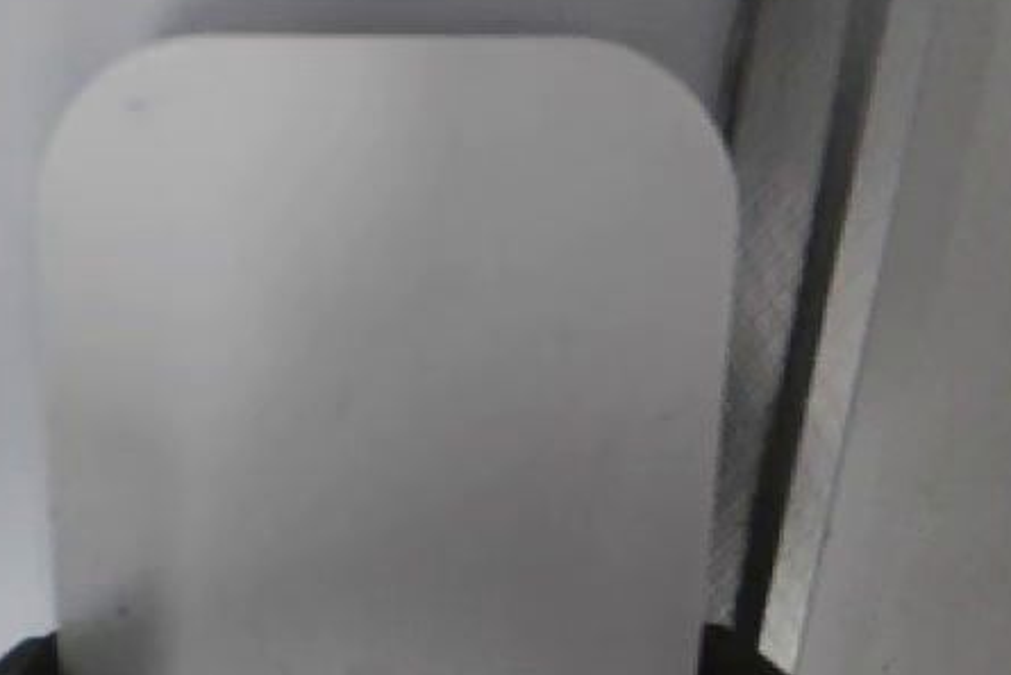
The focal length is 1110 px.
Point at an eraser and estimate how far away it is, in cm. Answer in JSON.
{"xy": [373, 469], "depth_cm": 10.0}
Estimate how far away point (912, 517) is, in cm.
15.3
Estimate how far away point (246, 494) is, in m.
0.10
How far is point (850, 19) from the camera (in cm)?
12.7
